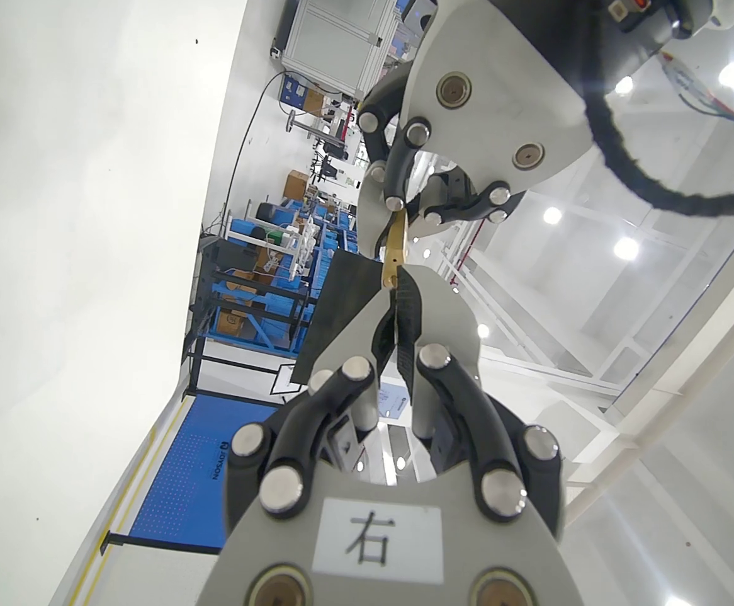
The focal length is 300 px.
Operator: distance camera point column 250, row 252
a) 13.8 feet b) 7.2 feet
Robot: b
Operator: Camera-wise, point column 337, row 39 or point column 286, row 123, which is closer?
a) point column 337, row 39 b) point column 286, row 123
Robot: a
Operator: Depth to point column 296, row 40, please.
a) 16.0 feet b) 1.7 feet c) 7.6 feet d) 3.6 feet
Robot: c
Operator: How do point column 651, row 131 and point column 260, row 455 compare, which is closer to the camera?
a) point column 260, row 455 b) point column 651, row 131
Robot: a
